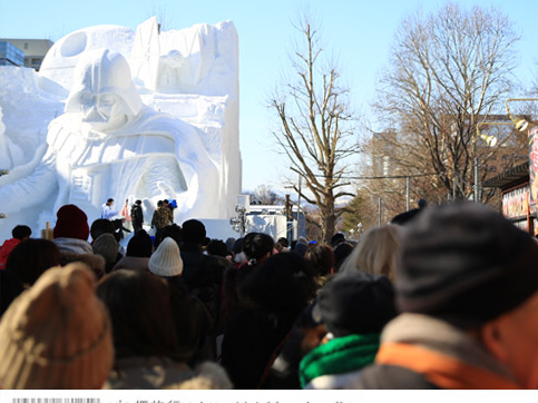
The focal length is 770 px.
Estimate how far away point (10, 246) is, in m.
6.406
